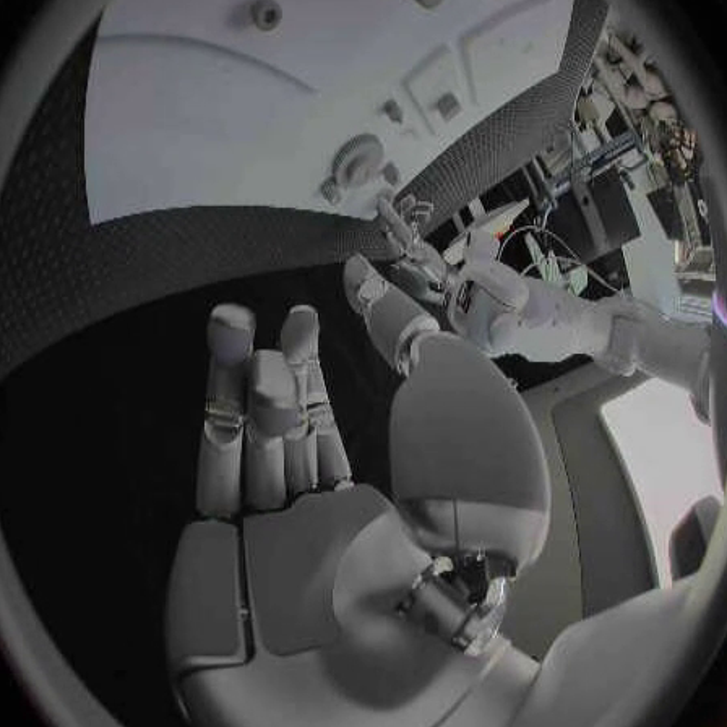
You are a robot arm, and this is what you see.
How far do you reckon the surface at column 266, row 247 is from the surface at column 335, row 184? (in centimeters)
roughly 11.6 centimeters

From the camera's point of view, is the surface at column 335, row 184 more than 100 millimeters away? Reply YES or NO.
YES

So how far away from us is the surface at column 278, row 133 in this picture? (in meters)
roughly 0.126 meters

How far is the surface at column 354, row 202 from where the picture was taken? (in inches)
roughly 11.4 inches

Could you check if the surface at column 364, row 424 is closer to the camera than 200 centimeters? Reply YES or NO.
YES

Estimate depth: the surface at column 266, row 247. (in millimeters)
roughly 262 millimeters

